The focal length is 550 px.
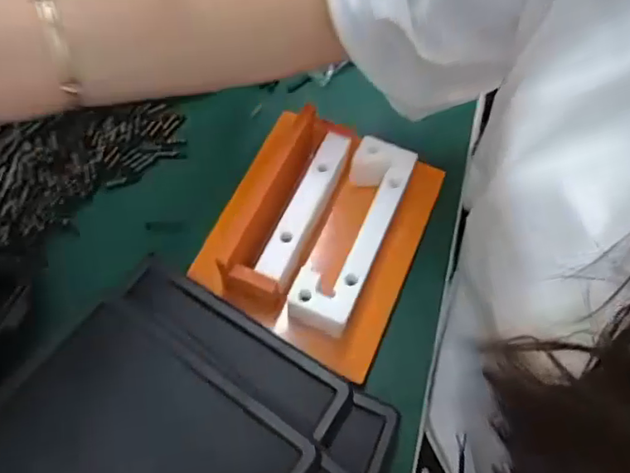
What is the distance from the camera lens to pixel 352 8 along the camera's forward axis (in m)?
0.311

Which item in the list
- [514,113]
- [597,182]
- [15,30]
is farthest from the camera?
[514,113]

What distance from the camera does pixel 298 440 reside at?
0.295m

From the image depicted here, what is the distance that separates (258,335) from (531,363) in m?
0.162

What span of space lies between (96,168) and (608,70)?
350 mm

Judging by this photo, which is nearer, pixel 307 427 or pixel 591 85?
pixel 591 85

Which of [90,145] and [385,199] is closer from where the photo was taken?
[385,199]

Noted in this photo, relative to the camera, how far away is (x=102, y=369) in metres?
0.329

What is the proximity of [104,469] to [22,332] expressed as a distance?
0.115 metres

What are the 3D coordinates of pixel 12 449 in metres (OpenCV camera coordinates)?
(-0.160, 0.112, 0.294)

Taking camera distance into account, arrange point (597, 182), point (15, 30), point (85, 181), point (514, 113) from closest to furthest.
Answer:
point (597, 182) → point (15, 30) → point (514, 113) → point (85, 181)

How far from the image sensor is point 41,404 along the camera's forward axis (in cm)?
31.0

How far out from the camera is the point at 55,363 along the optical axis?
322 mm

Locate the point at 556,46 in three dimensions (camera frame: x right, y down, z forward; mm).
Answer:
(117, -92, 264)

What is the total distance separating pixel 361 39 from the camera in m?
0.318

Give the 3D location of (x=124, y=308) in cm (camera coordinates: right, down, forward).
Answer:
(-11.5, 4.3, 33.5)

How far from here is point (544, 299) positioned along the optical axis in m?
0.257

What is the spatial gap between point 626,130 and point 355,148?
0.662ft

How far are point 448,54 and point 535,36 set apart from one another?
0.164 feet

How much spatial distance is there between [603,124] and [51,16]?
0.262 m

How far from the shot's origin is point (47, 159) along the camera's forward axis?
42.2cm

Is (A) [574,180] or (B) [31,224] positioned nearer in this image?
(A) [574,180]

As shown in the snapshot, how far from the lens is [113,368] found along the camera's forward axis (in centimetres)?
33.1
